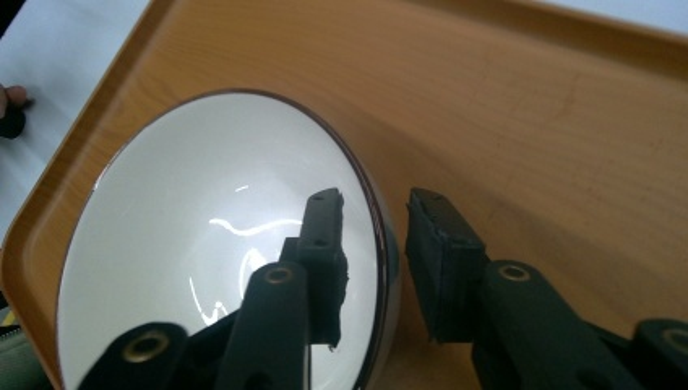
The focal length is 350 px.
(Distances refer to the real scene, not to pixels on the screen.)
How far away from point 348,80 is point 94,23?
9.29 inches

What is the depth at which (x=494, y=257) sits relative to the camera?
12.9 centimetres

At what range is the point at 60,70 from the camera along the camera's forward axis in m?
0.277

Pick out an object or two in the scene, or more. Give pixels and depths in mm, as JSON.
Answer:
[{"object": "bowl", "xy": [202, 244], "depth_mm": 137}]

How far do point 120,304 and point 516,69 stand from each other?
17.4 centimetres

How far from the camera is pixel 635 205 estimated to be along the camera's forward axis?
0.116 m

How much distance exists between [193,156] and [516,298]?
10.0 centimetres

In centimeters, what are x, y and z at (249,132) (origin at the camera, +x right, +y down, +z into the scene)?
(-2.8, -1.9, 10.6)

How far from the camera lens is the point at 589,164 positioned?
12.4cm

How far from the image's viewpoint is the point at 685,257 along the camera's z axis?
0.108 metres

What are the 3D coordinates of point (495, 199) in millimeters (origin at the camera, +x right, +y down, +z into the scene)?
(58, 2, 133)

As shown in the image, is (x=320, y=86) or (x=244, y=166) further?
(x=320, y=86)

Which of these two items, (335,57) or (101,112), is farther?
(101,112)

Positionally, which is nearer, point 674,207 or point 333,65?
point 674,207

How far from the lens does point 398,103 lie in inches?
6.20

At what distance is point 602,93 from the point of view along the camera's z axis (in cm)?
12.7

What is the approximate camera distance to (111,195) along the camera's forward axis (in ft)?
0.391

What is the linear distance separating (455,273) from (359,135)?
4.00 inches
